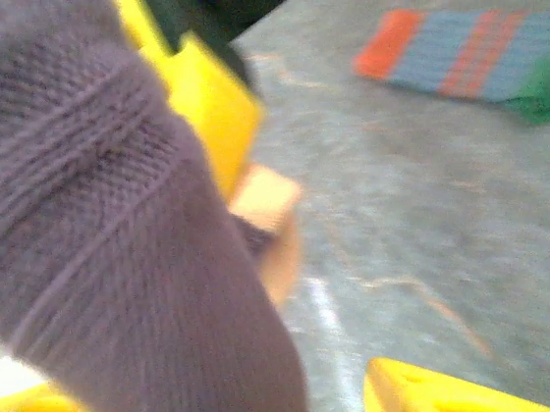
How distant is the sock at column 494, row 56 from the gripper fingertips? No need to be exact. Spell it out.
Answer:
Thirty-six centimetres.
